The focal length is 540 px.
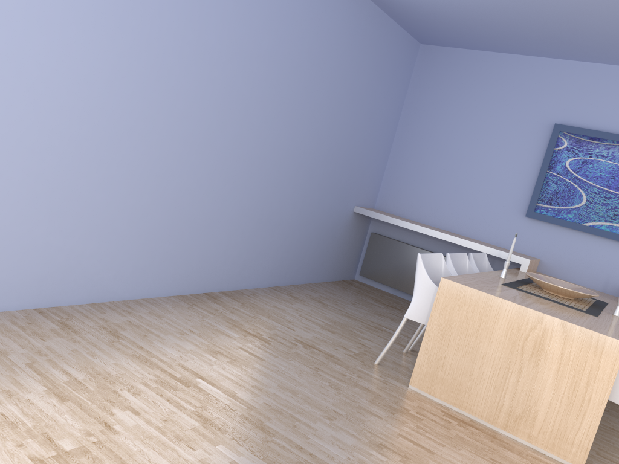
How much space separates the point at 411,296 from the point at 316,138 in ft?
6.95

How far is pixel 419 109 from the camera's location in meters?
5.80

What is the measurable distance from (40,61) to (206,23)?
3.68 ft

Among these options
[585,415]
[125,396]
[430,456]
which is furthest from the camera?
[585,415]

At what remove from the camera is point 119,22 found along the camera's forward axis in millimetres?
2920

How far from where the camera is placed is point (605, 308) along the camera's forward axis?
3763 millimetres

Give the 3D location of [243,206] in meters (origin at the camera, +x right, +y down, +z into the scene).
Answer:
(-0.51, -0.20, 4.21)

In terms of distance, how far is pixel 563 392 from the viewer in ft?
9.28

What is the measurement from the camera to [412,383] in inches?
129

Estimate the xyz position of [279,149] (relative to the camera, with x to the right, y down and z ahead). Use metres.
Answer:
(-0.24, -0.67, 4.36)

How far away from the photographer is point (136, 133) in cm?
321

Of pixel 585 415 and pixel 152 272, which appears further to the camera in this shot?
pixel 152 272

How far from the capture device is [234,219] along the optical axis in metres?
4.16

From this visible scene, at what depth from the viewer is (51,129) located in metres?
2.78

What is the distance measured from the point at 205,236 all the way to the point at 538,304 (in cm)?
229

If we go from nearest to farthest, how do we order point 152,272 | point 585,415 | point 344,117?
point 585,415 < point 152,272 < point 344,117

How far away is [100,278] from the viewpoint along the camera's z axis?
3.30m

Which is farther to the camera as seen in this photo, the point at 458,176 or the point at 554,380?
the point at 458,176

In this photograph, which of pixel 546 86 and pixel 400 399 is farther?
pixel 546 86

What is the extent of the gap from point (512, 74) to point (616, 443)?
11.4 feet

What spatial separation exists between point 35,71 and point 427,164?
4.05 m

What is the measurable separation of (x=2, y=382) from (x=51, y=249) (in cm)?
96

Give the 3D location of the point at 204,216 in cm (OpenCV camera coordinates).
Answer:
(-76, -11, 388)
